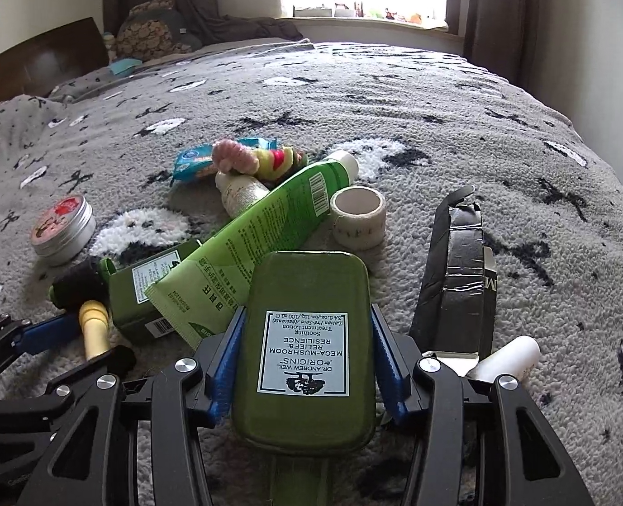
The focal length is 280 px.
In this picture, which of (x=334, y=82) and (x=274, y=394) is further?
(x=334, y=82)

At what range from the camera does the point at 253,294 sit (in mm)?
109

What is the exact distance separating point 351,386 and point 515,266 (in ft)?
0.471

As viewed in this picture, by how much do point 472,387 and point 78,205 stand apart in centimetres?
28.2

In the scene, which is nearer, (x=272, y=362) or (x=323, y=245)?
(x=272, y=362)

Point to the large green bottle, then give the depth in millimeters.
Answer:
(306, 354), 92 millimeters

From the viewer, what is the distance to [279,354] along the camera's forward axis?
0.303 ft

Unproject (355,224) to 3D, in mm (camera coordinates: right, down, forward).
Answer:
(25, -16, 154)

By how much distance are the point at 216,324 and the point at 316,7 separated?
1.850 metres

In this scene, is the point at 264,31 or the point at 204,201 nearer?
the point at 204,201

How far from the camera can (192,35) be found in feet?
3.691

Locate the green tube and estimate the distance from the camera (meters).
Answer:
(260, 228), 0.144 meters

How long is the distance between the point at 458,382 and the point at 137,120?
1.835 feet

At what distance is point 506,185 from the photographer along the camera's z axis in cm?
21.8

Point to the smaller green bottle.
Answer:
(143, 291)

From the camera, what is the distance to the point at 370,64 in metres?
0.517

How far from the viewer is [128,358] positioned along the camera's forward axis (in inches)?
4.52

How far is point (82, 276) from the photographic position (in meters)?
0.132

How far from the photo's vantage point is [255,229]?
0.141 metres

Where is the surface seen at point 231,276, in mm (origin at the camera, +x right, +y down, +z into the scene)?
(-39, 12, 132)
